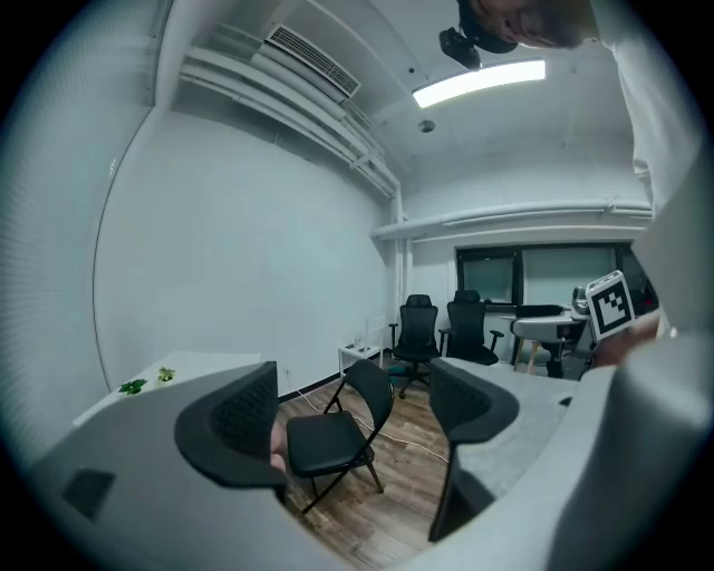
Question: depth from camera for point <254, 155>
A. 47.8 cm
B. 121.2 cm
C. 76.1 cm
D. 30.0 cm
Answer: B.

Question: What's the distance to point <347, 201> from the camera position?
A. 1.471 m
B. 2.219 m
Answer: B.

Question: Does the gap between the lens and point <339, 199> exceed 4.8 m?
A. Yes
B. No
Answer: B.

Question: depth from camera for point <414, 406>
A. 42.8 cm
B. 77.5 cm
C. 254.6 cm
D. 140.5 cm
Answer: D.

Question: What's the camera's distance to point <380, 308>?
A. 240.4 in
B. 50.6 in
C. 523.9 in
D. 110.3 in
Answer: D.

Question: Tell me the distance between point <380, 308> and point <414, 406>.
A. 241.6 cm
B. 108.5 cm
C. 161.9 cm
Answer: C.

